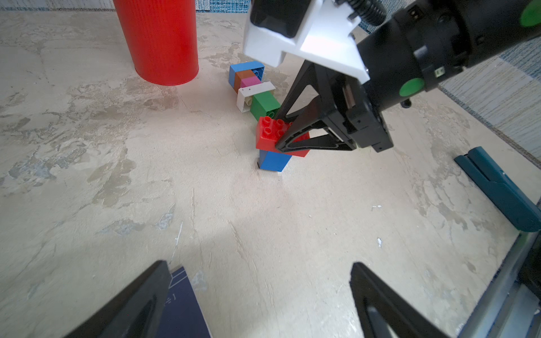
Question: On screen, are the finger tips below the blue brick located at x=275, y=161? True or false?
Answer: True.

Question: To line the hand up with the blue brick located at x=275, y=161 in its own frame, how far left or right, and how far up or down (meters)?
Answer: right: 0.016, then down: 0.021

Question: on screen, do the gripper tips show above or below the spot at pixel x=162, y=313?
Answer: Above.

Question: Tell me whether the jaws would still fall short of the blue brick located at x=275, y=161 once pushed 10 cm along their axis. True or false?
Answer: True.

